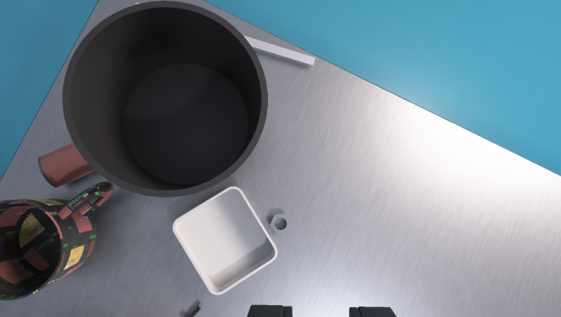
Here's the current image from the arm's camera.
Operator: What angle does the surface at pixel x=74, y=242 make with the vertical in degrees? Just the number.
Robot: 1
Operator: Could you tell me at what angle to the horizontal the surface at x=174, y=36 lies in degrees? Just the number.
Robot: 87
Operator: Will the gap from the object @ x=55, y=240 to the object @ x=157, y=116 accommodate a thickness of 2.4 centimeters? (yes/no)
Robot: No.
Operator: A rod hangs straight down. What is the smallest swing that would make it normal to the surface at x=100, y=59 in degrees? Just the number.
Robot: 88
